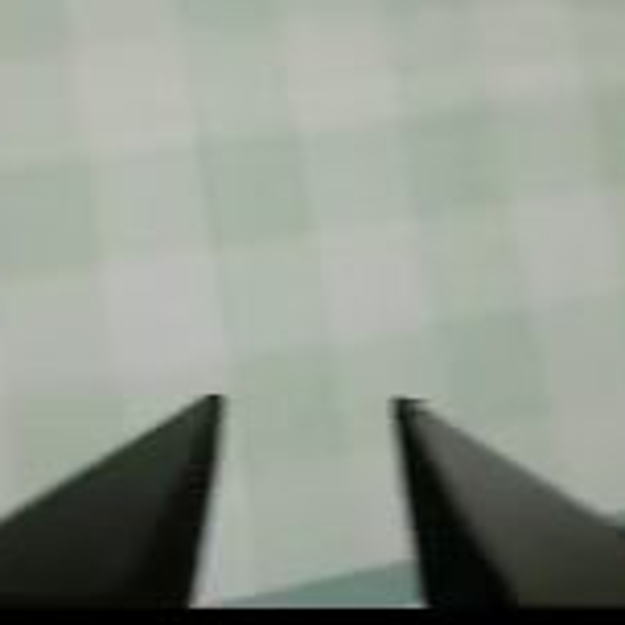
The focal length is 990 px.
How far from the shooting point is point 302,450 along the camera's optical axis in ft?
1.16

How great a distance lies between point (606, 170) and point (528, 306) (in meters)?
0.06

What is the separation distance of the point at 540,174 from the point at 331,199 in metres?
0.08

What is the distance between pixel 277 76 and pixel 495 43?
8.8 cm

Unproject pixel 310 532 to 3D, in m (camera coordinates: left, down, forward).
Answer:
(0.001, 0.077, 0.349)

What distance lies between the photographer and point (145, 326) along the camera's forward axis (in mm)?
350

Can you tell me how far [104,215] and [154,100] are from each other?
4.6cm

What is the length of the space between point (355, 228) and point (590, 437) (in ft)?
0.39

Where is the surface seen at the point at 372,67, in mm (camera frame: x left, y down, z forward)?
(-23, -93, 373)

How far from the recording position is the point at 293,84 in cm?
36.8

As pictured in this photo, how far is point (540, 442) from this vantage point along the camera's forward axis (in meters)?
0.37

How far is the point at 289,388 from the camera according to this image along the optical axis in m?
0.35

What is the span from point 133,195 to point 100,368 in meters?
0.06

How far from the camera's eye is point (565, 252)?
0.38 m

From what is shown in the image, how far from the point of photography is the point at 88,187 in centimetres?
35.1

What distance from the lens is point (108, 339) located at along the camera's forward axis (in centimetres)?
34.7

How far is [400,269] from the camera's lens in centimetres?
36.7

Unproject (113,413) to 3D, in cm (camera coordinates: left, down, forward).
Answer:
(6.9, 3.5, 34.4)
